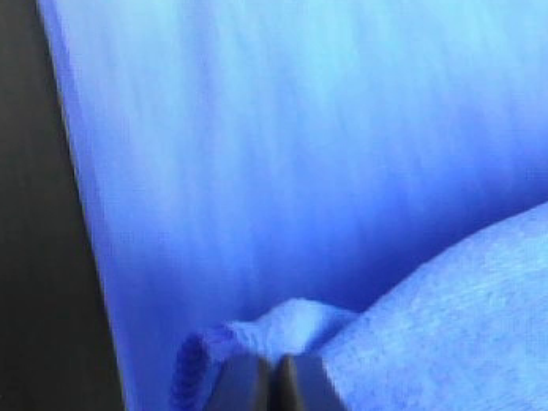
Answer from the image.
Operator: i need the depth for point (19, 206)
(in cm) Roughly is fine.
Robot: Somewhere near 22cm.
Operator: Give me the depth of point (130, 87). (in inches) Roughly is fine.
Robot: The depth is 9in.
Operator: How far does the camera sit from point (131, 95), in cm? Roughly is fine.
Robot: Estimated at 23cm.
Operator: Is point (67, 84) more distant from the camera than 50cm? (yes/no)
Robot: no
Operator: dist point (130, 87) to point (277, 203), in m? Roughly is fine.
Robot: 0.06m or so.
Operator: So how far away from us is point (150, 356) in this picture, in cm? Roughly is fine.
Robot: 22cm from the camera.
